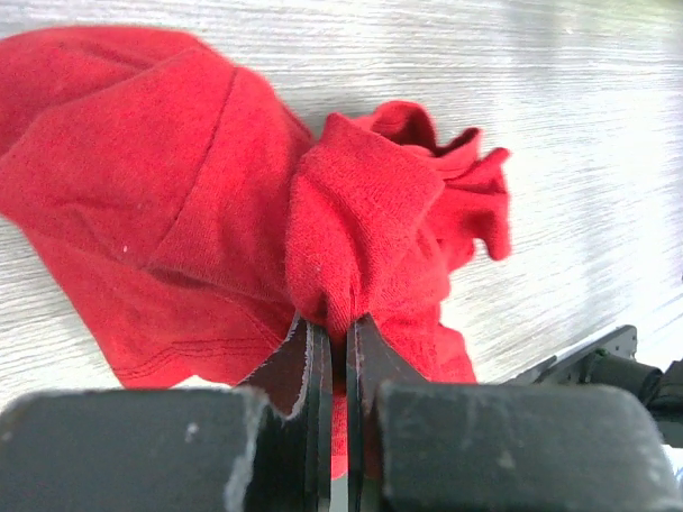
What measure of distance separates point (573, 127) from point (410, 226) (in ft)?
1.261

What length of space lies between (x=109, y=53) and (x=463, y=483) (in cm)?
22.1

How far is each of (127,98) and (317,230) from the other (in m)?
0.107

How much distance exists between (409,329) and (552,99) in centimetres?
35.2

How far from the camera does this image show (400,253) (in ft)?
0.419

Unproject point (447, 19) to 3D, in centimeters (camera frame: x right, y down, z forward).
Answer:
(7.9, -17.7, 32.7)

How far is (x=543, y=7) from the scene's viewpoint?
0.385 meters

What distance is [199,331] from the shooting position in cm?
18.1

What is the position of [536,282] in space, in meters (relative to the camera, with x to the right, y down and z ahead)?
(0.189, 0.026, 0.423)

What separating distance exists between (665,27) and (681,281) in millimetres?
335

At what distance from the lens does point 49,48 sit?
0.184 metres

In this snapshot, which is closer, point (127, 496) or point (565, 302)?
point (127, 496)

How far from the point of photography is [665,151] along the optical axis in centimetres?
54.1

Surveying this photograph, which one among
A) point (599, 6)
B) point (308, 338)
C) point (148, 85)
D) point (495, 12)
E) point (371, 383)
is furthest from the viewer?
point (599, 6)

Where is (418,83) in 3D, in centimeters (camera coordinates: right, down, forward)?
(5.6, -12.5, 31.9)

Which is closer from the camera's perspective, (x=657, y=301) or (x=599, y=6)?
(x=599, y=6)

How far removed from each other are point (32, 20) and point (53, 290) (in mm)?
122

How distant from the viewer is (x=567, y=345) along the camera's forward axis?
46.5cm

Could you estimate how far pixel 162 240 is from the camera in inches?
6.47

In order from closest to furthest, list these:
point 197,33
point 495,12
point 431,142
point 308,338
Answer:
point 308,338, point 197,33, point 431,142, point 495,12

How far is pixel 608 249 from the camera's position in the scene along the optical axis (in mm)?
490

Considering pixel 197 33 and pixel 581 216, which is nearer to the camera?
pixel 197 33

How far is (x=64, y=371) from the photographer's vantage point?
21.8 cm
